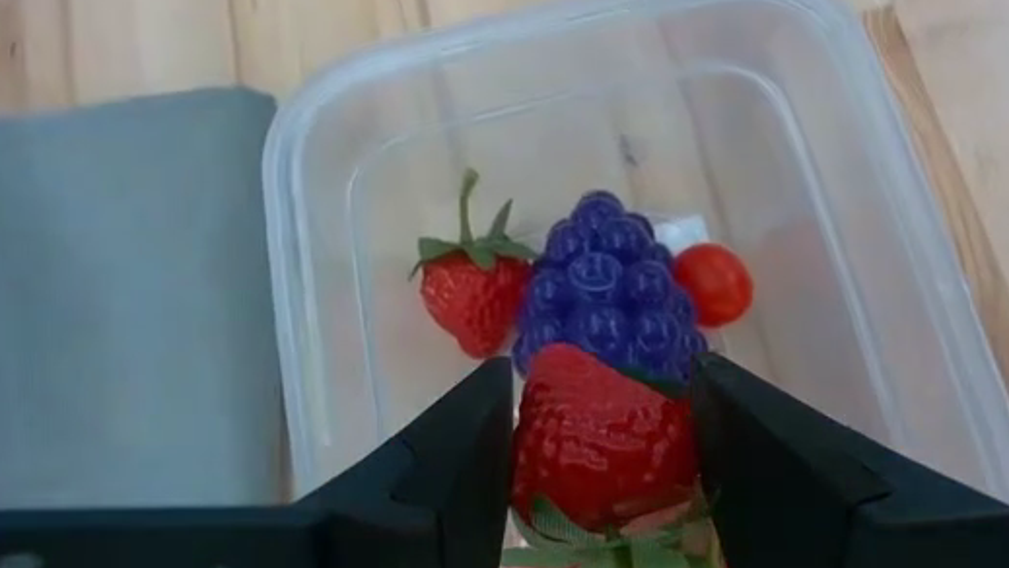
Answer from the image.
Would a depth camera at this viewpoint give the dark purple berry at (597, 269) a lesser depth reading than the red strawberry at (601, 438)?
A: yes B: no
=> B: no
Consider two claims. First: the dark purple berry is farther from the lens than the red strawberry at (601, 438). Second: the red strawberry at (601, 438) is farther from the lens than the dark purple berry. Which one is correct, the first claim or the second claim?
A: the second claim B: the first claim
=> B: the first claim
